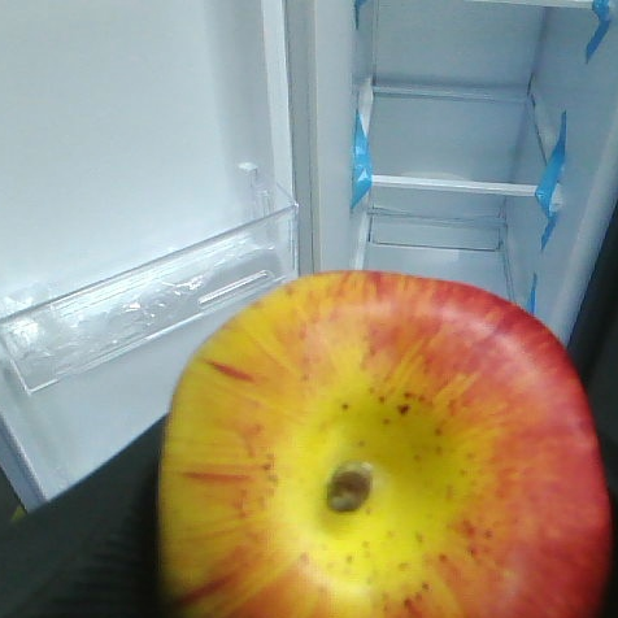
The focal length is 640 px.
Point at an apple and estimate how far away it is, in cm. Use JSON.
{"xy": [382, 453], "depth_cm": 8.5}
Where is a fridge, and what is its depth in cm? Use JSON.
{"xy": [177, 156], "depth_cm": 57.7}
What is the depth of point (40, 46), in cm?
46.0
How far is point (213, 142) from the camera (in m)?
0.594
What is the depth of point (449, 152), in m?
1.243
